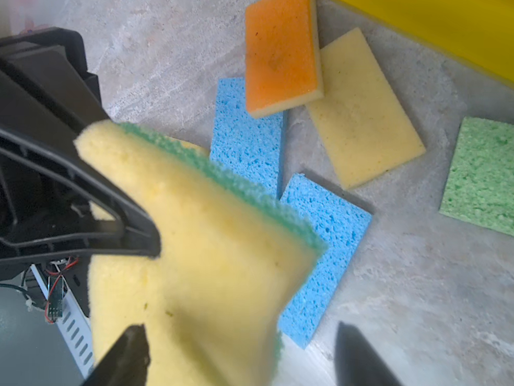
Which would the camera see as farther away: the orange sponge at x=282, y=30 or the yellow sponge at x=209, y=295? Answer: The orange sponge is deeper.
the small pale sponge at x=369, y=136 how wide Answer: I'd estimate 6.7 centimetres.
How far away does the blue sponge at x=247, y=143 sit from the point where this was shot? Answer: Around 34.1 centimetres.
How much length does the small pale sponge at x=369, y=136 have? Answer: 11.5 centimetres or so.
